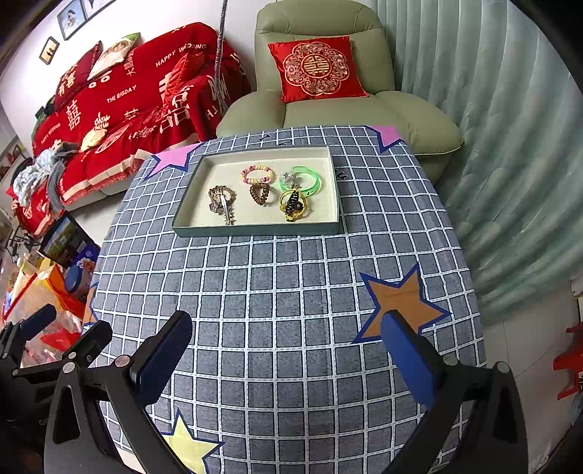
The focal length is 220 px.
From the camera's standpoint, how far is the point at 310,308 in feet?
1.006

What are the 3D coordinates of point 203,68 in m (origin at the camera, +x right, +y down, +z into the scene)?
(-0.457, -0.998, 0.877)

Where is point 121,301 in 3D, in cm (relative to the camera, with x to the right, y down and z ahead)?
(-31.5, 10.0, 34.0)

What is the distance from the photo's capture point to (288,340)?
288 millimetres

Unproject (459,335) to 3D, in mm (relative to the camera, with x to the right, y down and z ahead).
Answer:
(268, 133, 250)

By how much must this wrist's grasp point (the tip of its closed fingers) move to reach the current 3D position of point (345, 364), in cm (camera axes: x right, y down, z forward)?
(7.8, 11.6, 13.2)

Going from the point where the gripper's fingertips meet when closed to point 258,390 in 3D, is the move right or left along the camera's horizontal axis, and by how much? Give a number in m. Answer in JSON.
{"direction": "left", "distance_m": 0.037}

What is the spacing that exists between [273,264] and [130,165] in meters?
1.123

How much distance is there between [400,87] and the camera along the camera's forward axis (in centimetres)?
94.0

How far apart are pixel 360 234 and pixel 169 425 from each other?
43.8 centimetres

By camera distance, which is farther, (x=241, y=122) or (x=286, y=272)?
(x=241, y=122)

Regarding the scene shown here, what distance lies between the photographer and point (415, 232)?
1.154ft

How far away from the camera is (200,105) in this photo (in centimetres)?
77.2

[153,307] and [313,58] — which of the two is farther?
[313,58]

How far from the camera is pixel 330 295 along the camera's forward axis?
313mm

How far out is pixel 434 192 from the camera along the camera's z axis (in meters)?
0.386

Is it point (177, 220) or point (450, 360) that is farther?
point (177, 220)

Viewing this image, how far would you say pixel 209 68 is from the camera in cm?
89.8

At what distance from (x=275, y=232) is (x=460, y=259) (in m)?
0.333

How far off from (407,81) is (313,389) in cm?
145.3

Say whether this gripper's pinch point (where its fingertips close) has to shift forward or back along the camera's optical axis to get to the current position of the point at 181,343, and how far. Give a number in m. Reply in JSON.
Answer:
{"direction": "back", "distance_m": 0.033}

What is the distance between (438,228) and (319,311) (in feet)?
0.888

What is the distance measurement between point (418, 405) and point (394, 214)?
322 millimetres

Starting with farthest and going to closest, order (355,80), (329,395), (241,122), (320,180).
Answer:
(355,80)
(241,122)
(320,180)
(329,395)

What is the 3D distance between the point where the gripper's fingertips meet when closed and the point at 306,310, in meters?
0.185

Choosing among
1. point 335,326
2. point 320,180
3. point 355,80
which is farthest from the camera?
point 355,80

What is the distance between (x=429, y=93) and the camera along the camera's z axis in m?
0.751
